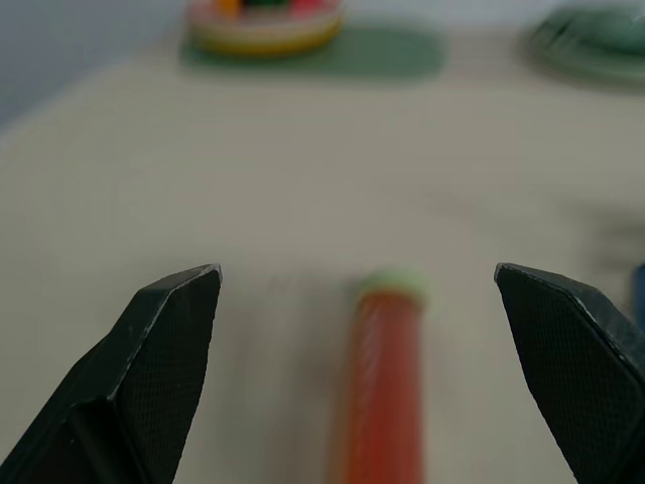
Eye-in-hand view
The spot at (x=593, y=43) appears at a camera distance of 16.5 inches.
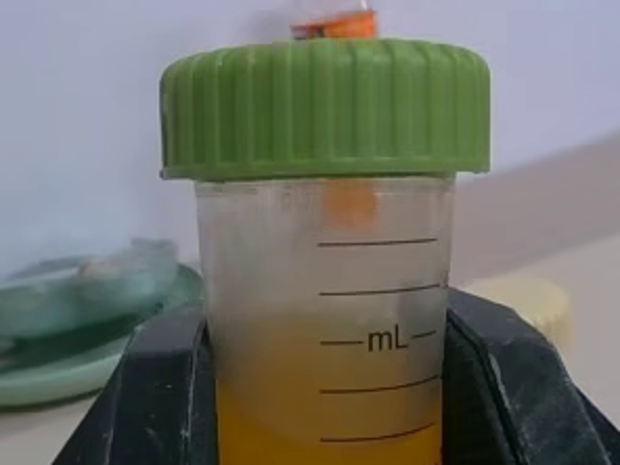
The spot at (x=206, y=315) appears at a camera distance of 3.5 inches.
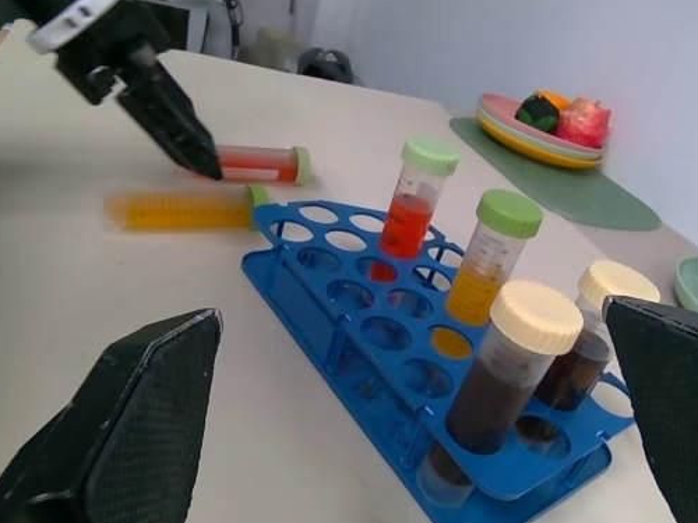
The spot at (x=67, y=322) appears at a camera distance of 11.6 inches.
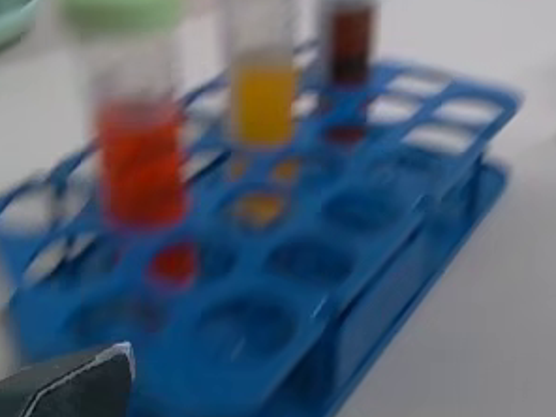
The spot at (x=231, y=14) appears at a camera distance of 10.8 inches.
